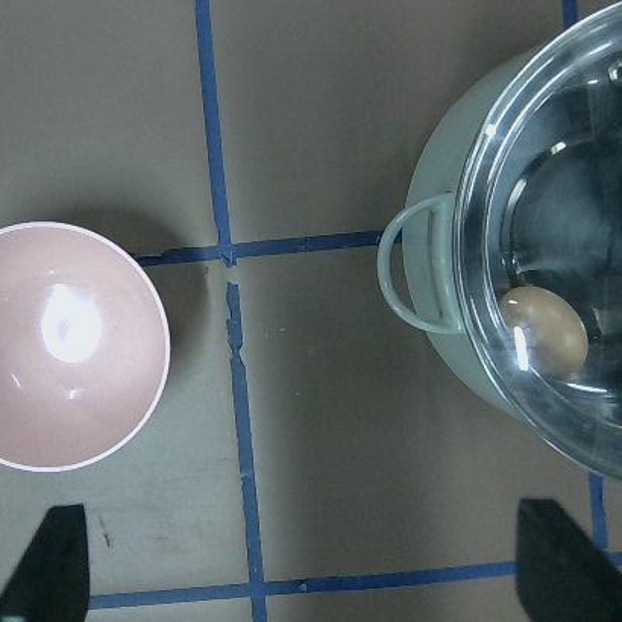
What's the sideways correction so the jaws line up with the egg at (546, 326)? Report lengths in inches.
6.1 inches right.
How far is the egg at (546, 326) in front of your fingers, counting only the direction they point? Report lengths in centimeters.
Around 23.4 centimeters forward.
